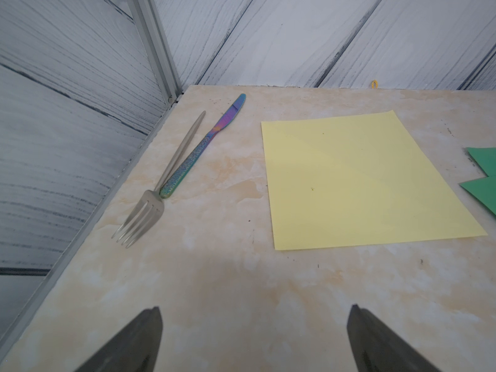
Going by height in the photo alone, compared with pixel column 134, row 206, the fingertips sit lower.
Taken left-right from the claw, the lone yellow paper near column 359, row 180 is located 121 mm right.
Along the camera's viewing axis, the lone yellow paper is 222 mm out.
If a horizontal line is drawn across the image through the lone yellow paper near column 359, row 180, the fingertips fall below it.
